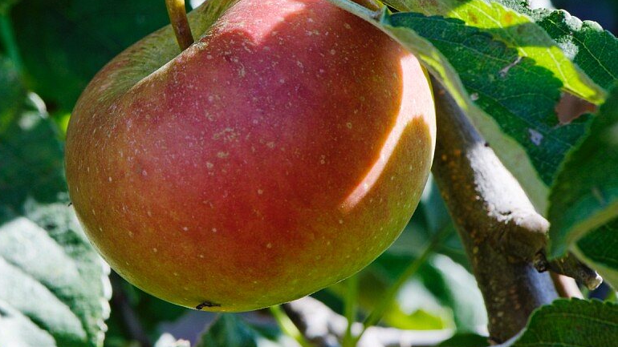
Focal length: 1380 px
Say the depth of the apple @ (250, 150). Roughly is fine.
0.28 meters
how far away is pixel (499, 100) from the camera in this shot
Roughly is fine.
0.27 meters
If you stretched a string from pixel (21, 230) straight to pixel (267, 172), how long would it be? Roughly is fine.
0.15 meters
What depth does the camera see pixel (77, 253) at? Roughly is fine.
0.40 meters
What distance is pixel (21, 230) from the camera at? Roughly is fine.
0.41 meters
Between the apple @ (250, 150) and pixel (77, 253), what's the distance? Roughly is fine.
0.13 meters
Where along the depth axis is pixel (267, 172), counting from the camera? Roughly is fine.
0.28 meters
